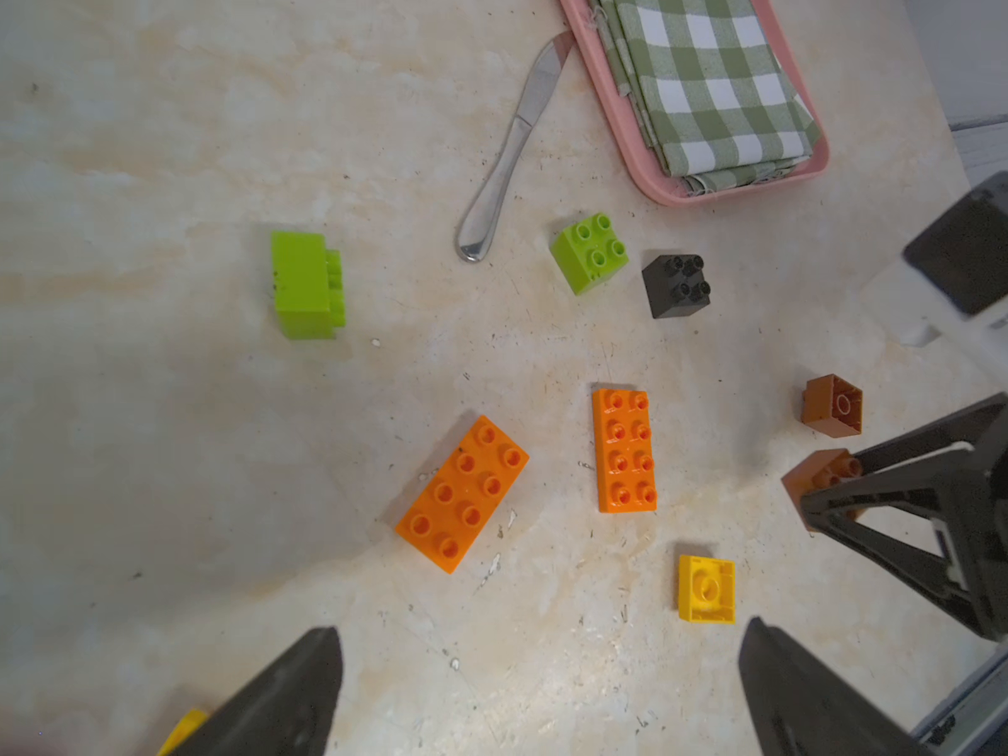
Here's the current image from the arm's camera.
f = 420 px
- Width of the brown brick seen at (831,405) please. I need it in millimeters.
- Around 39 mm
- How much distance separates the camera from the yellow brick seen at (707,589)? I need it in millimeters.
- Around 235 mm
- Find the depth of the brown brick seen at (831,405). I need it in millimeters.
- Around 279 mm
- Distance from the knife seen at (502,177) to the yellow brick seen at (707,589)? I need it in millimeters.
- Around 245 mm
